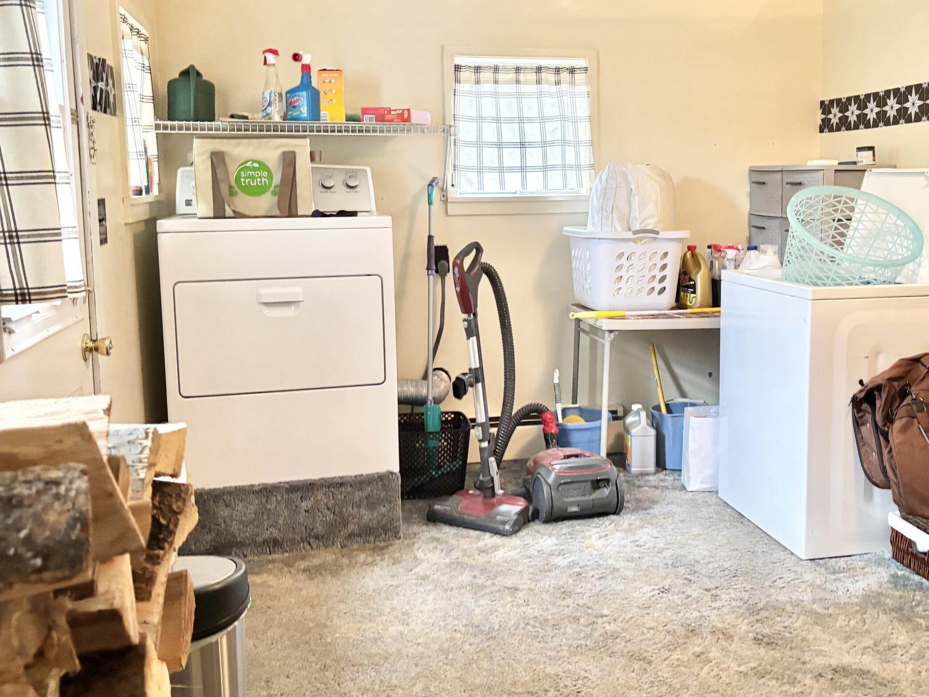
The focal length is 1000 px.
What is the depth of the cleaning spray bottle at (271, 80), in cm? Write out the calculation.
Edge pixels: (273, 48), (273, 120)
Real size: about 28.6 cm
Size in the image = 120 - 48 = 72 px
Distance = focal length * real size / size in the image = 1000 * 28.6 / 72 = 397.2 cm
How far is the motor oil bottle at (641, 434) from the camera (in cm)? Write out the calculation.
Edge pixels: (638, 403), (642, 473)
Real size: about 30.3 cm
Size in the image = sqrt((642 - 638)^2 + (473 - 403)^2) = 70 px
Distance = focal length * real size / size in the image = 1000 * 30.3 / 70 = 432.9 cm
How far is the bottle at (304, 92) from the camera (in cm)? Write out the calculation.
Edge pixels: (300, 52), (302, 121)
Real size: about 27.3 cm
Size in the image = sqrt((302 - 300)^2 + (121 - 52)^2) = 69 px
Distance = focal length * real size / size in the image = 1000 * 27.3 / 69 = 395.7 cm
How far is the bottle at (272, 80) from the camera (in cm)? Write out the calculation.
Edge pixels: (274, 48), (273, 120)
Real size: about 28.5 cm
Size in the image = sqrt((274 - 273)^2 + (120 - 48)^2) = 72 px
Distance = focal length * real size / size in the image = 1000 * 28.5 / 72 = 395.8 cm
